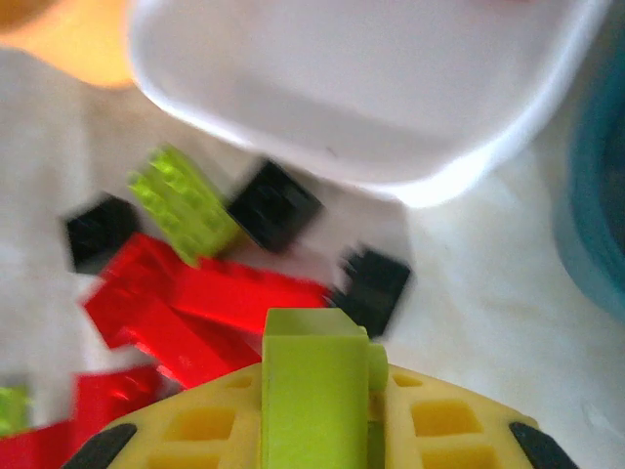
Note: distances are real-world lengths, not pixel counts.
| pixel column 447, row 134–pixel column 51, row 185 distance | 23.9 cm |
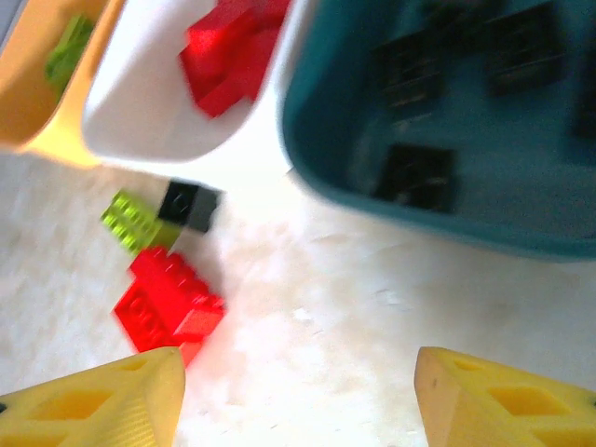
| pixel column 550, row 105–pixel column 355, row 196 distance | 11.7 cm |
